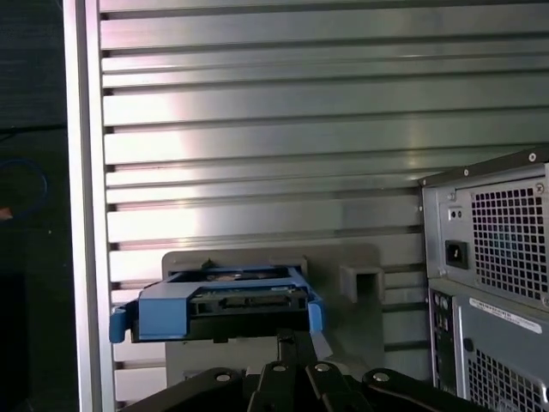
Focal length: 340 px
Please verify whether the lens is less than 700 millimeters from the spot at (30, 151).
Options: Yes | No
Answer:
No
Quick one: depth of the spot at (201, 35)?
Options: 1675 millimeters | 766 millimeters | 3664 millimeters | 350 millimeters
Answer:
350 millimeters
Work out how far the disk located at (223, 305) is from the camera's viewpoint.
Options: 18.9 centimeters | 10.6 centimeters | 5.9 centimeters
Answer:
18.9 centimeters
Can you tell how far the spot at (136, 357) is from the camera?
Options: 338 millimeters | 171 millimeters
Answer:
338 millimeters
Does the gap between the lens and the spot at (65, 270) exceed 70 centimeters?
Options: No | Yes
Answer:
Yes
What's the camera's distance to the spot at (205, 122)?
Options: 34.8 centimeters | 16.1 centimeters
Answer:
34.8 centimeters
